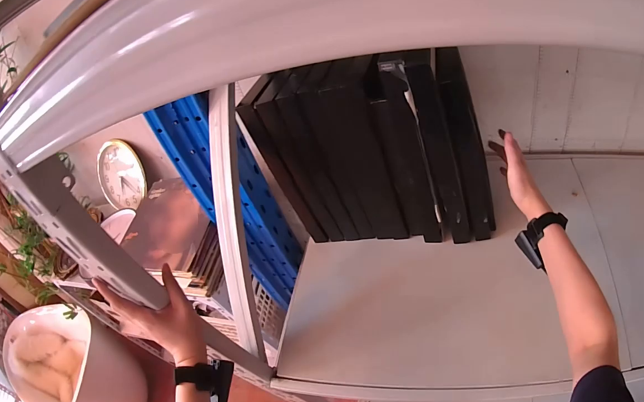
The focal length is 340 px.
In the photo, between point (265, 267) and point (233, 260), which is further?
point (265, 267)

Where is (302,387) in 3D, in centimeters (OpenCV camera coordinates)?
(-4.7, 33.2, 55.1)

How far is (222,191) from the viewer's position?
0.575m

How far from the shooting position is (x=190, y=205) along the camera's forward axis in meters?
0.872

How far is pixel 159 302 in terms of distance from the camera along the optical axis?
0.370 m

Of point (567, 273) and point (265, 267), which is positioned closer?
point (567, 273)

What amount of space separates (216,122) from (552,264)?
0.578 metres

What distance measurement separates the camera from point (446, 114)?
0.470 metres

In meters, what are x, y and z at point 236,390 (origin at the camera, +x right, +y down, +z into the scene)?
(-0.481, 0.963, 1.553)

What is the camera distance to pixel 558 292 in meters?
0.372

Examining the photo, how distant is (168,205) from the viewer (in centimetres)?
91.2

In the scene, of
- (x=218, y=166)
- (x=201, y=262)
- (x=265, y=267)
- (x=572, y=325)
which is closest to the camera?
(x=572, y=325)

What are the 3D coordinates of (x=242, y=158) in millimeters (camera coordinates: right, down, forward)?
(-167, -89, 699)

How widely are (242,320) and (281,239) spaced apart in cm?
27.6

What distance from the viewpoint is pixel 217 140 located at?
22.48 inches

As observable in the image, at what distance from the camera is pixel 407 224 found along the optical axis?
67.0cm

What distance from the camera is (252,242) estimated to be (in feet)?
2.767

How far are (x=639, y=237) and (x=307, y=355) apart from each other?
0.761 meters

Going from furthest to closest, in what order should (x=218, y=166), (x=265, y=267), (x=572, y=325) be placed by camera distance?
(x=265, y=267), (x=218, y=166), (x=572, y=325)

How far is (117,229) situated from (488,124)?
118.0 cm

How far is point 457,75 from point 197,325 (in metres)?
0.471

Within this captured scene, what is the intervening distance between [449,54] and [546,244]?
30.2 cm
